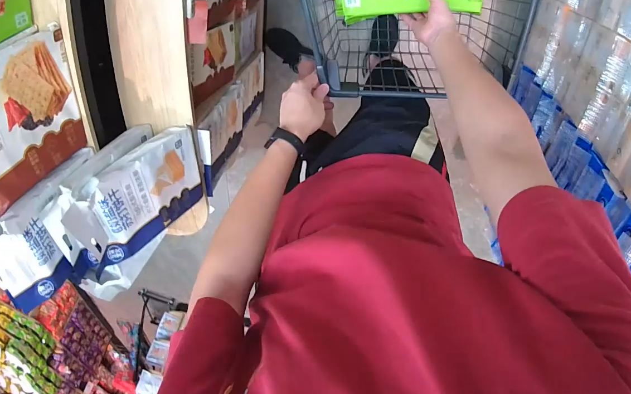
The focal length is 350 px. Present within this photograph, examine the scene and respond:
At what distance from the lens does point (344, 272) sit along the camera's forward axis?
33.3 cm

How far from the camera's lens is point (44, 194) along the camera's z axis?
0.507 meters

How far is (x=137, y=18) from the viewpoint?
57.3 centimetres

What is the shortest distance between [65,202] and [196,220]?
427 millimetres

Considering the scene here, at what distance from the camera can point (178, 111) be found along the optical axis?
0.710 m

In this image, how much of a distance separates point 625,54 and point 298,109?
743 millimetres

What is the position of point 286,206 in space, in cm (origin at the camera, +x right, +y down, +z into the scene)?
(-4.4, 1.4, 53.0)

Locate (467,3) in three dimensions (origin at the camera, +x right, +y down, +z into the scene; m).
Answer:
(0.287, -0.373, 0.538)

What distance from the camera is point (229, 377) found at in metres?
0.287

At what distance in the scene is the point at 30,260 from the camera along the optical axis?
1.619 feet

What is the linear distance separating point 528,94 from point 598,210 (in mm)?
947

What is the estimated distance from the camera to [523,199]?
264 millimetres

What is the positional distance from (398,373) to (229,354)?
17.3 cm

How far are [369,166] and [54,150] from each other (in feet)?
1.984

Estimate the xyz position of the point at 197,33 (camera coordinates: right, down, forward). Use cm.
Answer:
(-23.8, -32.6, 60.7)

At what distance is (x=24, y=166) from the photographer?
48.0 centimetres

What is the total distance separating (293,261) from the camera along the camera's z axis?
38.1cm

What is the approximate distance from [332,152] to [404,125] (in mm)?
127
